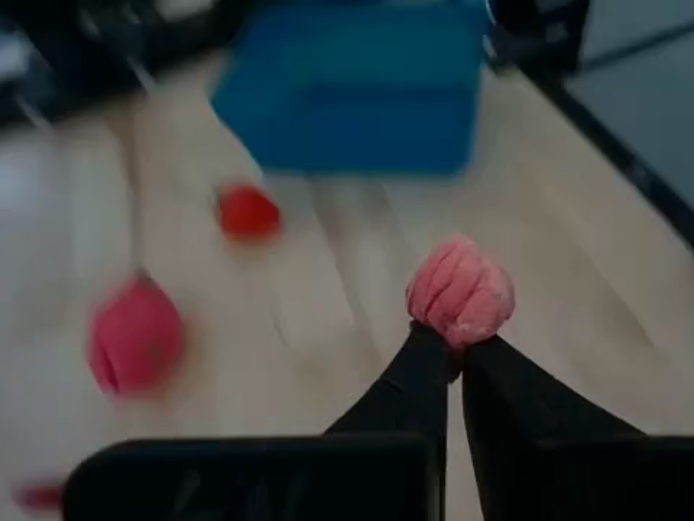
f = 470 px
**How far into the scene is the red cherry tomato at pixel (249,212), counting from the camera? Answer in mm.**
321

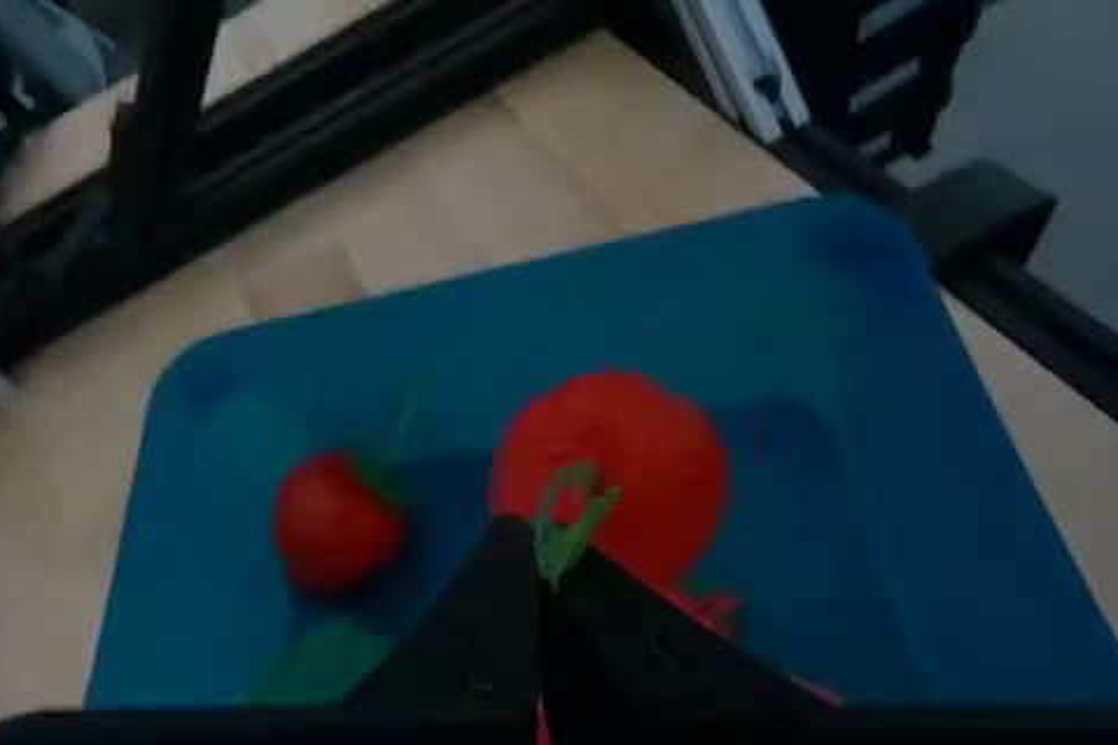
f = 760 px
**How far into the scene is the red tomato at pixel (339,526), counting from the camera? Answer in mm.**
209

